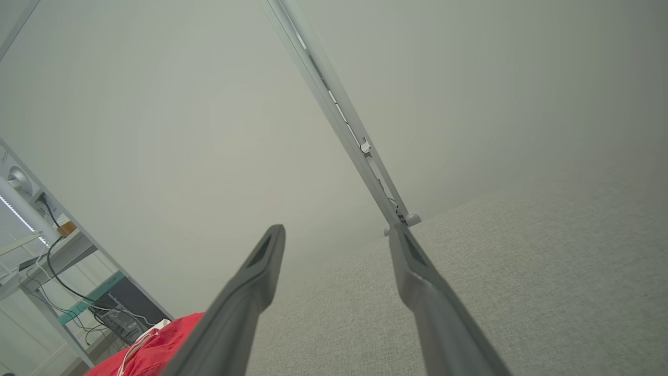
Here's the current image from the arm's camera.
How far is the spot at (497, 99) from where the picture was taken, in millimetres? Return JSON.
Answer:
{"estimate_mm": 587}
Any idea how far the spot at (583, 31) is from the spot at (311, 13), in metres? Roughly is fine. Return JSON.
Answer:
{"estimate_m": 0.59}
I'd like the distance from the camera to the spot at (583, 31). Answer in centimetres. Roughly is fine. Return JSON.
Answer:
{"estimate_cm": 51}
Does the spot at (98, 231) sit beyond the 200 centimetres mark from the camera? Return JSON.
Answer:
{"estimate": false}
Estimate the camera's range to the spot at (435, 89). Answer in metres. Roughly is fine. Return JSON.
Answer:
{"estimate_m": 0.60}
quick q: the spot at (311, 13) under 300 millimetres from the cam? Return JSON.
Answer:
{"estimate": false}
